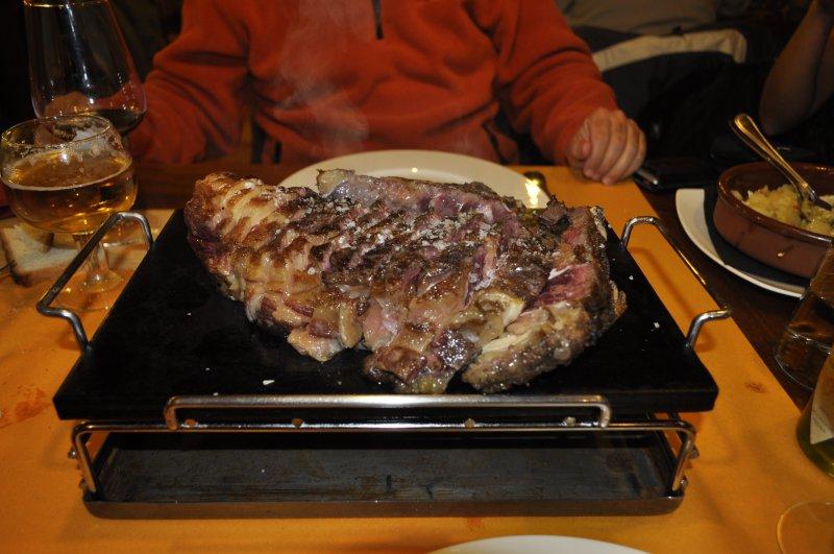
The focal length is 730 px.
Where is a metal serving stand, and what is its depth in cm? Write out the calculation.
Position in the image: (382, 448)
Edges: (74, 448), (694, 448)
Apparent size = 694 - 74 = 620 px
True size ≈ 32.9 cm
Distance from the camera = focal length * true size / apparent size = 730 * 32.9 / 620 = 38.7 cm
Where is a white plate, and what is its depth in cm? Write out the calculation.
Position in the image: (428, 171)
Edges: (287, 177), (545, 194)
Apparent size = sqrt((545 - 287)^2 + (194 - 177)^2) = 259 px
True size ≈ 23.0 cm
Distance from the camera = focal length * true size / apparent size = 730 * 23.0 / 259 = 64.8 cm
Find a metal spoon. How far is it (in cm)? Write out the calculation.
Position in the image: (775, 159)
Edges: (735, 117), (825, 209)
Apparent size = sqrt((825 - 735)^2 + (209 - 117)^2) = 129 px
True size ≈ 9.8 cm
Distance from the camera = focal length * true size / apparent size = 730 * 9.8 / 129 = 55.5 cm
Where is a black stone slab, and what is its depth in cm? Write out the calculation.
Position in the image: (241, 353)
Edges: (90, 347), (705, 368)
Apparent size = sqrt((705 - 90)^2 + (368 - 347)^2) = 615 px
True size ≈ 32.9 cm
Distance from the camera = focal length * true size / apparent size = 730 * 32.9 / 615 = 39.1 cm
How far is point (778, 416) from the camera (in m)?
0.432
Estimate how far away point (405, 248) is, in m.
0.414
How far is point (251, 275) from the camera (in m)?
0.413
